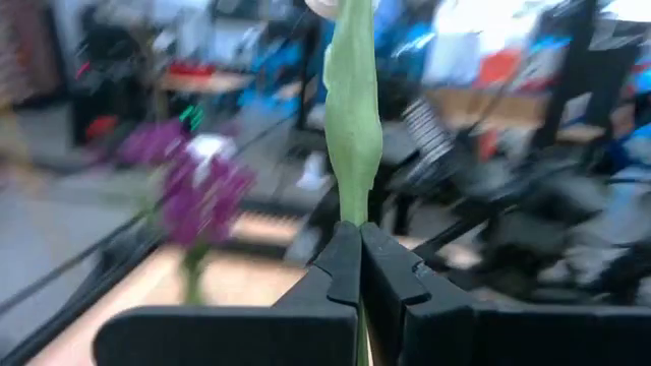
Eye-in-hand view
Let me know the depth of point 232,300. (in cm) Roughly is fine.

58 cm.

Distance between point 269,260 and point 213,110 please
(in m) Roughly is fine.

4.19 m.

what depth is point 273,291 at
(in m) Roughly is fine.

0.62 m.

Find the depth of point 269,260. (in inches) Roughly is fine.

28 in.

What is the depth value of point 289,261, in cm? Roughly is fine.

70 cm.

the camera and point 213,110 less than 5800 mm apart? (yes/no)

Yes.

